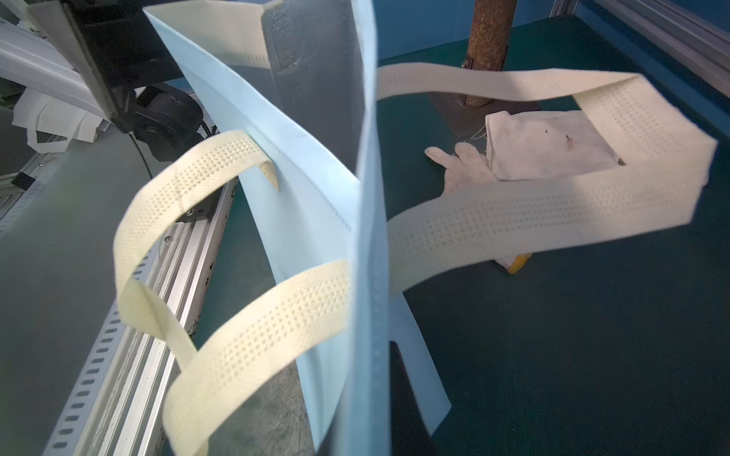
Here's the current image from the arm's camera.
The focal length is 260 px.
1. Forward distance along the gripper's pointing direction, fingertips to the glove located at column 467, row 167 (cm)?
30.8 cm
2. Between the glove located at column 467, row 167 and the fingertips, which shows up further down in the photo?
The fingertips
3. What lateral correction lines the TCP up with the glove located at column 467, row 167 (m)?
Right by 0.150 m
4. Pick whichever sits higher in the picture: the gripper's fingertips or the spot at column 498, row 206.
The spot at column 498, row 206
